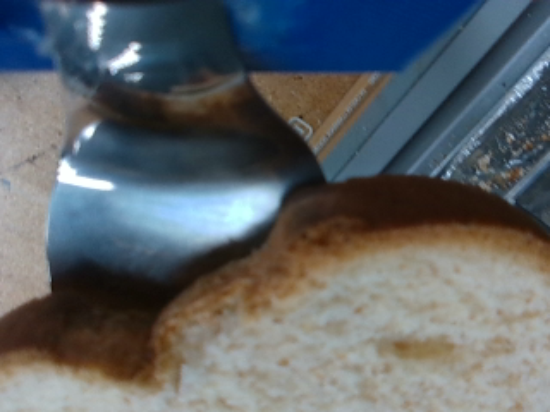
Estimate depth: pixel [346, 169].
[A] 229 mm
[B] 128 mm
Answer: A
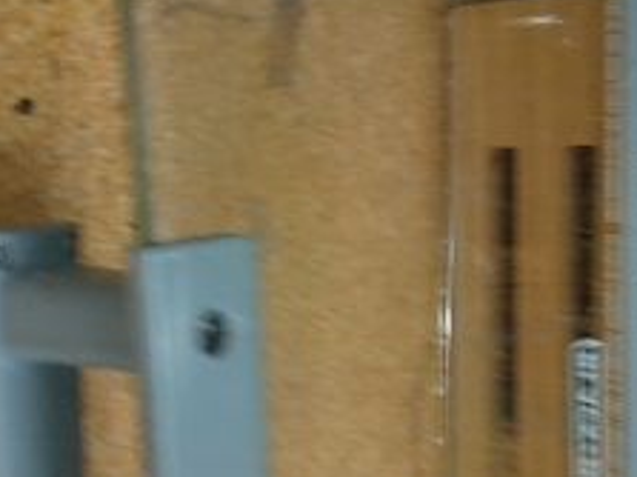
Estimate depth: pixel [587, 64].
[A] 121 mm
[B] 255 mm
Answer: B
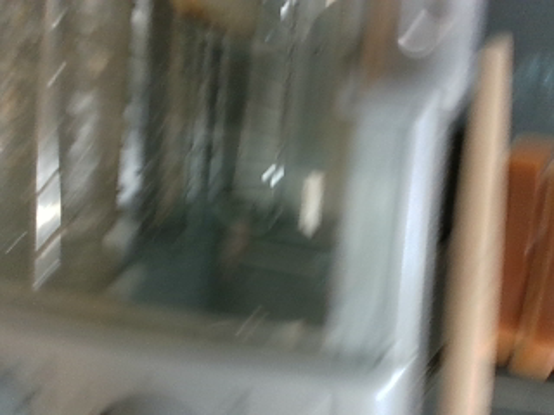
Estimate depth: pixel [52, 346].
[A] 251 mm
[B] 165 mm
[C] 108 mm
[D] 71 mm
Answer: B
